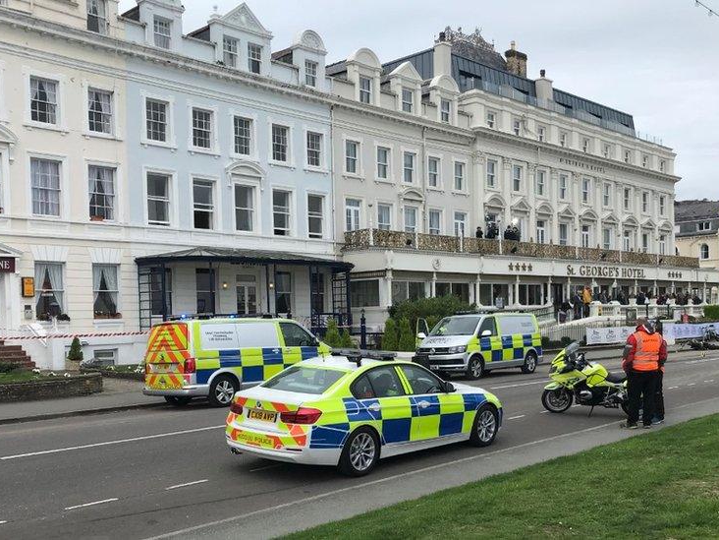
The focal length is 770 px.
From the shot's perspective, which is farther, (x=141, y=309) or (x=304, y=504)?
(x=141, y=309)

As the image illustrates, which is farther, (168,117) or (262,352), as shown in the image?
(168,117)

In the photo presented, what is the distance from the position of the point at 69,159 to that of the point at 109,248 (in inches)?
136

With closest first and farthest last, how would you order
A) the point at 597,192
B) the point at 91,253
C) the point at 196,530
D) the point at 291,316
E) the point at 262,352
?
the point at 196,530, the point at 262,352, the point at 91,253, the point at 291,316, the point at 597,192

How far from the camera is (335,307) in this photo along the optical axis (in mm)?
36592

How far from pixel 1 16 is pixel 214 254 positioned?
10.7m

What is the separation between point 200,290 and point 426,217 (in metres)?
14.9

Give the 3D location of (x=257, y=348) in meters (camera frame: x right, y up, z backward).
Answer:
(-2.29, -1.77, -17.42)

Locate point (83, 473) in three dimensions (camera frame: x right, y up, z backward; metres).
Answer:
(-3.54, -2.61, -9.96)

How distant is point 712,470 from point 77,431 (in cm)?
1038

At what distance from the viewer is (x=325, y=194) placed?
3647cm

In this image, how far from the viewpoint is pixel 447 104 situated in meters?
43.8

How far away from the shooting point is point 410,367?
35.7 ft

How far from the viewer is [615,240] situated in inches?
2275

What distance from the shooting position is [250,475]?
9780 mm

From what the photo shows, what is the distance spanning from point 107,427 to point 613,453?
9036mm

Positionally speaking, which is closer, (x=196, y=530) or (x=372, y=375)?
(x=196, y=530)

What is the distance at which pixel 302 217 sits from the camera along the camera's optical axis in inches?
1386

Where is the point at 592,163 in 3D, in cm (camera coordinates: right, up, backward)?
(1638, 745, -5443)

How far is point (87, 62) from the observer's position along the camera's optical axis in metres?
28.0

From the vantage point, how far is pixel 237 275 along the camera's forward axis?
32.7 m

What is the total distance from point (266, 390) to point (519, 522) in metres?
4.36

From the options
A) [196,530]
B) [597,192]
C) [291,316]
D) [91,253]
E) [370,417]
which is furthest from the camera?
[597,192]
